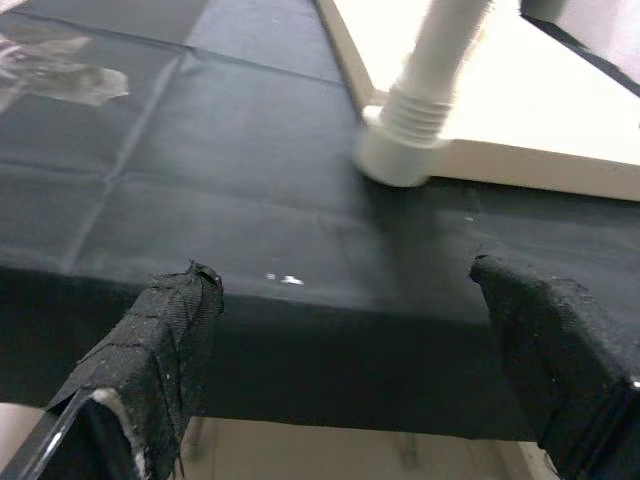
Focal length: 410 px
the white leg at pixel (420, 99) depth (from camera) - 21.5 centimeters.
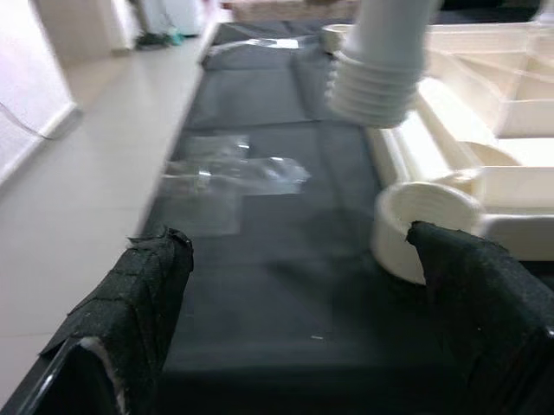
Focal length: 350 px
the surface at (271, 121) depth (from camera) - 38.0 centimeters.
